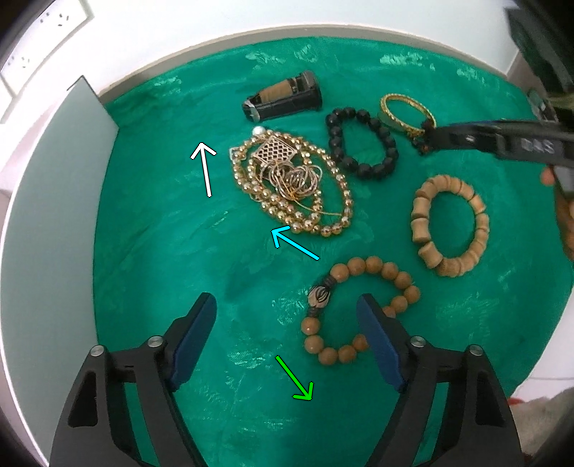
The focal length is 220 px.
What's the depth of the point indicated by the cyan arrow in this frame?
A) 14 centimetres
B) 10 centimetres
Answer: A
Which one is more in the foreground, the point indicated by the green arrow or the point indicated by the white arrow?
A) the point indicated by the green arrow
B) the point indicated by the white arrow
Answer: A
